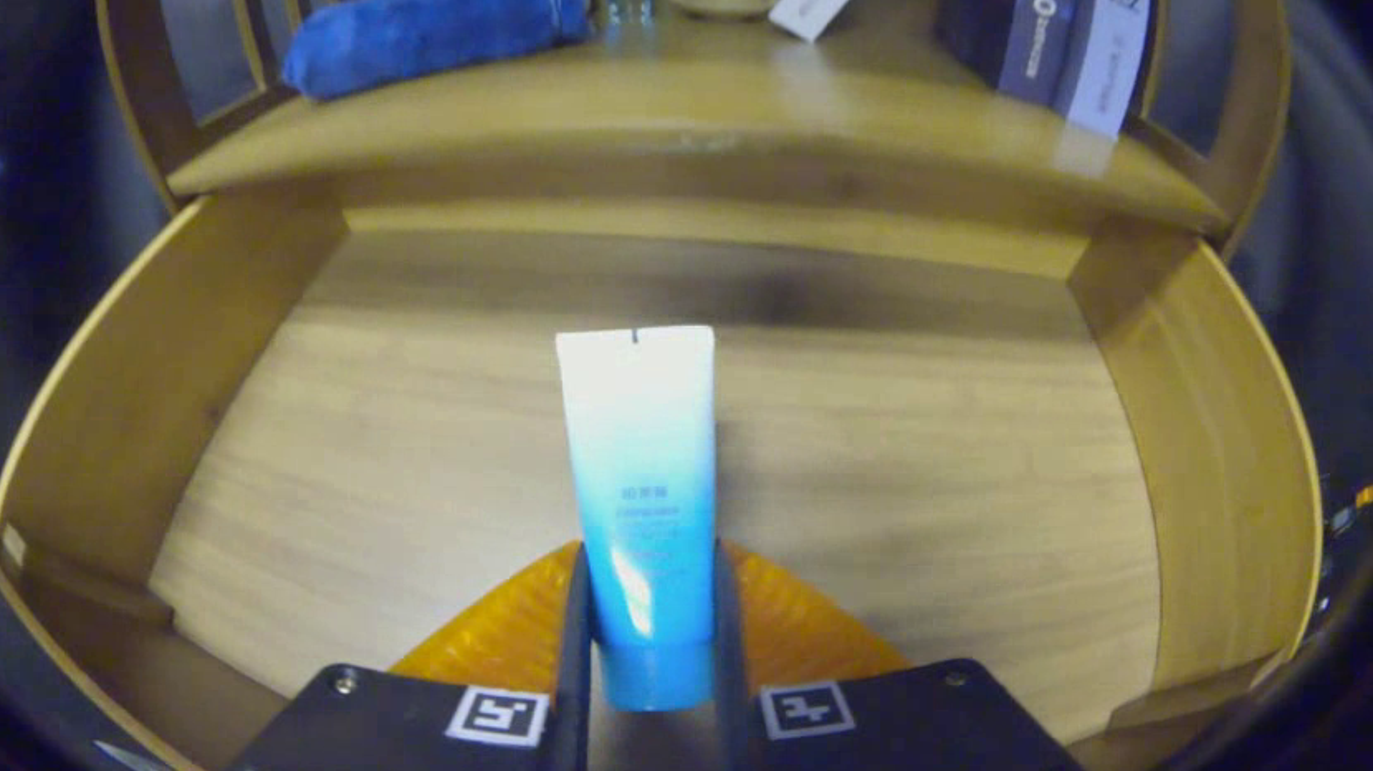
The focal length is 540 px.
> how wide would u say the soft blue-and-white plastic squeeze tube is
1: 103 millimetres 2: 32 millimetres 3: 58 millimetres 4: 18 millimetres
2: 32 millimetres
> The soft blue-and-white plastic squeeze tube and the wooden desk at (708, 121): which one is nearer to the camera?
1: the soft blue-and-white plastic squeeze tube 2: the wooden desk
1: the soft blue-and-white plastic squeeze tube
> Farther one, the rolled dark-blue towel or the saucer?
1: the saucer 2: the rolled dark-blue towel
1: the saucer
